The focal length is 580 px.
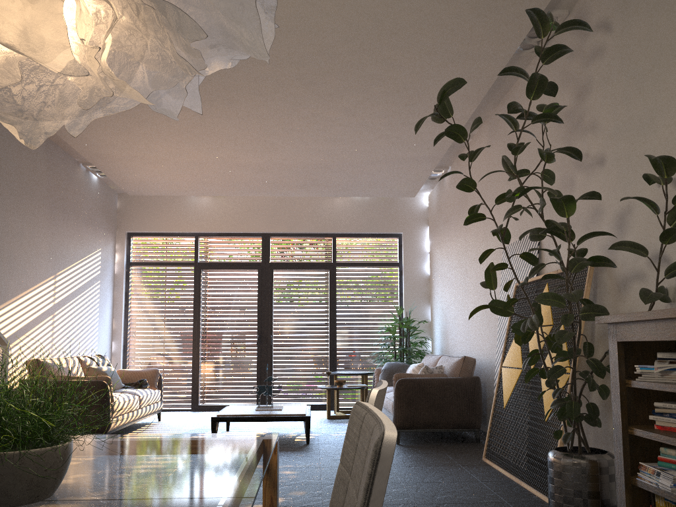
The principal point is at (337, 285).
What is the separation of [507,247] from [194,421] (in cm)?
488

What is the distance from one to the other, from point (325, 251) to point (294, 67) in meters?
4.95

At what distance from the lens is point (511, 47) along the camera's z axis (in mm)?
4735

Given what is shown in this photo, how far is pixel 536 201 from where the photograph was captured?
16.8 ft

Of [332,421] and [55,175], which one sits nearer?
[55,175]

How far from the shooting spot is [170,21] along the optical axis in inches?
45.5

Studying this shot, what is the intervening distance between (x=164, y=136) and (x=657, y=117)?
5.12 meters

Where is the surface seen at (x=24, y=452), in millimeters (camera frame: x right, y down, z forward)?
(-590, 314, 1099)

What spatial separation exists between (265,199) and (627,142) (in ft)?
22.3

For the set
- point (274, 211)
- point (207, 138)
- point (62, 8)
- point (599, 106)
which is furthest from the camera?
point (274, 211)

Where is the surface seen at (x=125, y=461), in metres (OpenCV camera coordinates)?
(-0.57, 0.47, 1.56)

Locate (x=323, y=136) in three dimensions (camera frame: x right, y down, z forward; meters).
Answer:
(-0.16, -1.71, 6.72)

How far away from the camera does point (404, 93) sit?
18.3 ft

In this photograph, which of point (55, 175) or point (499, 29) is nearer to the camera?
point (499, 29)

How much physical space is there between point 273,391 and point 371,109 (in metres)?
3.31

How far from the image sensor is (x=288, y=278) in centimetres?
975

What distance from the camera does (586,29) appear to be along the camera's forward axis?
11.9ft

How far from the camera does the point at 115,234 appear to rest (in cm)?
947

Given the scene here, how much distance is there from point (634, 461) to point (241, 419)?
410 cm

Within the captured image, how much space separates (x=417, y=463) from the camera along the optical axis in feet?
16.7

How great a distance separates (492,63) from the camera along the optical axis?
499 cm

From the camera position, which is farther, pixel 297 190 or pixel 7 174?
pixel 297 190

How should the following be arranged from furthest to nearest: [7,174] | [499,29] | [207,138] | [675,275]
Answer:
1. [207,138]
2. [7,174]
3. [499,29]
4. [675,275]
